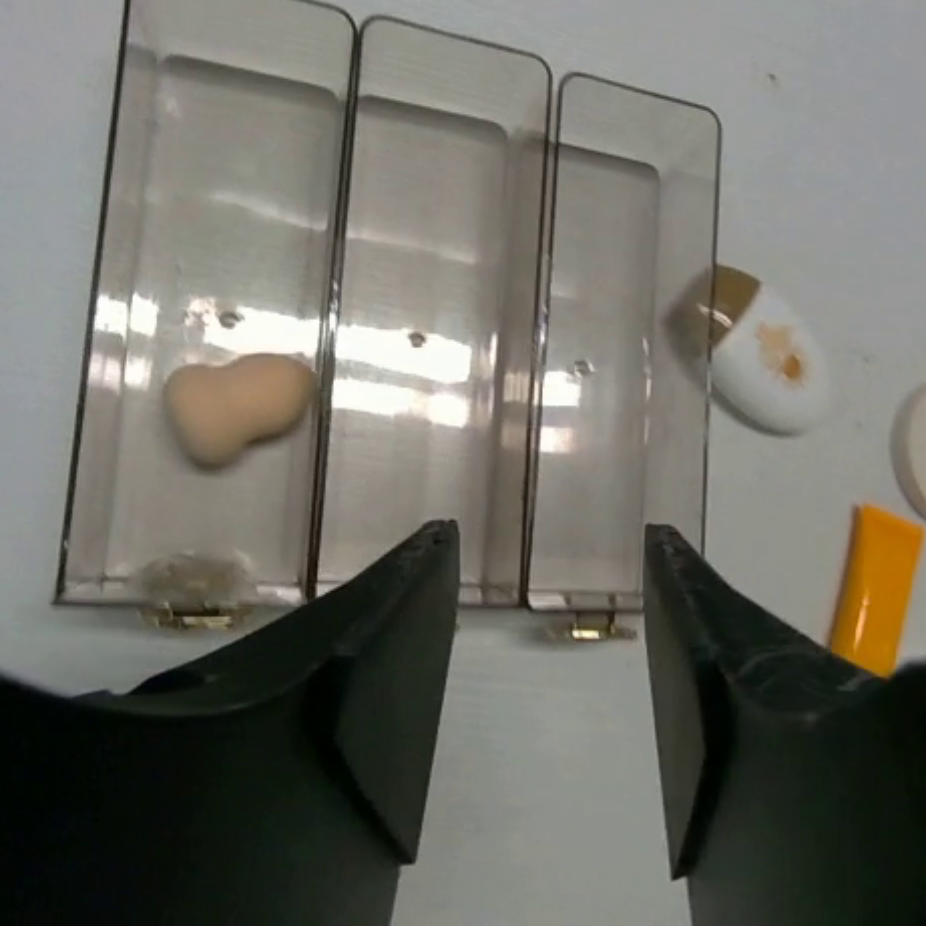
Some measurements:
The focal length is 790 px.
[request] How far in front of the end effector tip, along its axis, is the orange tube? Use a full sentence.
[reply] Measured along the approach axis, the fingertips are short of the orange tube by 15.2 centimetres.
[request] How distant is the beige sponge at x=244, y=402 from the gripper fingertips? Use a full sentence.
[reply] The gap from the gripper tips to the beige sponge at x=244, y=402 is around 19.5 centimetres.
[request] Sideways move to line up with the orange tube, please. Use a full sentence.
[reply] Laterally, the orange tube lies away from the gripper tips by 17.2 centimetres to the right.
